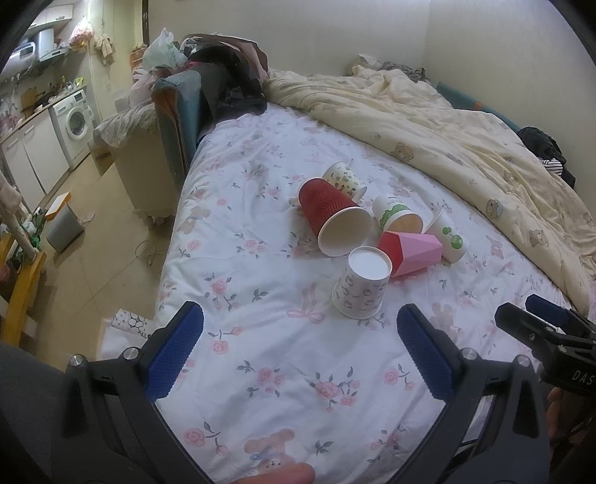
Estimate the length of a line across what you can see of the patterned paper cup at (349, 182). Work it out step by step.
Real size ≈ 8.2 cm
Endpoints: (329, 167), (364, 193)
Size in the image = √((364 - 329)² + (193 - 167)²) = 44 px
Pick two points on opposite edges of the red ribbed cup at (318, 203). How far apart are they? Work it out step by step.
Real size ≈ 6.3 cm
Endpoints: (304, 214), (338, 189)
Size in the image = √((338 - 304)² + (214 - 189)²) = 42 px
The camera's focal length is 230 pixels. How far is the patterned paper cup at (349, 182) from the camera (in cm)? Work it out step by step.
Distance from the camera = focal length · real size / size in the image = 230 · 8.2 / 44 = 42.9 cm
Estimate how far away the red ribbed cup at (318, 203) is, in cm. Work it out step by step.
Distance from the camera = focal length · real size / size in the image = 230 · 6.3 / 42 = 34.5 cm
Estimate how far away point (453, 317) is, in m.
0.273
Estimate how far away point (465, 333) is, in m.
0.250
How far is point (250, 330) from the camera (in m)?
0.251
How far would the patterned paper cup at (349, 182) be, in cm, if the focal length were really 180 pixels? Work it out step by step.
Distance from the camera = focal length · real size / size in the image = 180 · 8.2 / 44 = 33.5 cm
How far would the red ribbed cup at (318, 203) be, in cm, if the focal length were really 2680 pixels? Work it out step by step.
Distance from the camera = focal length · real size / size in the image = 2680 · 6.3 / 42 = 402.0 cm
